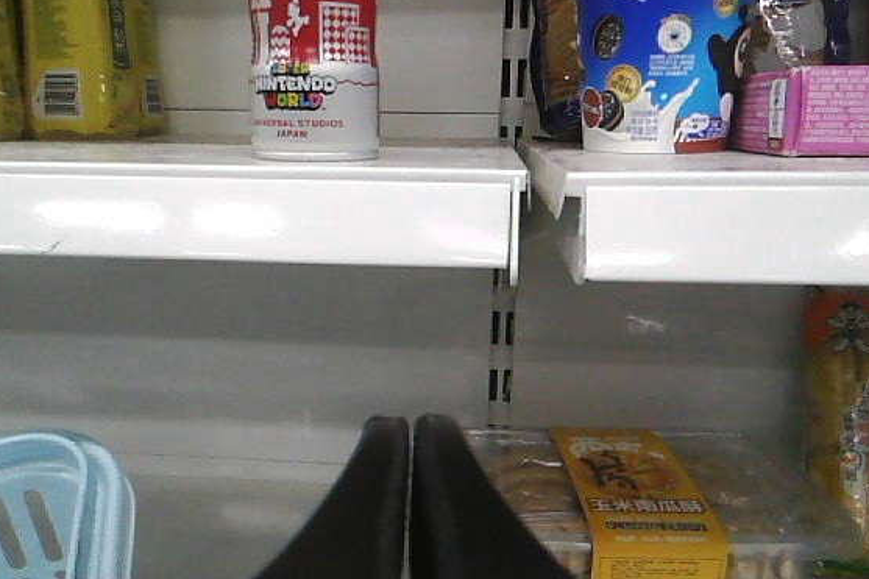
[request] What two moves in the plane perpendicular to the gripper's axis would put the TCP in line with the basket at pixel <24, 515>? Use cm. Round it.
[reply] Left: 17 cm and down: 16 cm
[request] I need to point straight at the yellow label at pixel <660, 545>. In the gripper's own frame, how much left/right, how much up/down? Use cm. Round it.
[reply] Right: 13 cm and down: 21 cm
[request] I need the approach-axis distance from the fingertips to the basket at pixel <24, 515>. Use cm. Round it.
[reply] Roughly 19 cm
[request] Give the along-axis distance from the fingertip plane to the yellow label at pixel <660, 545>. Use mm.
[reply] Roughly 234 mm
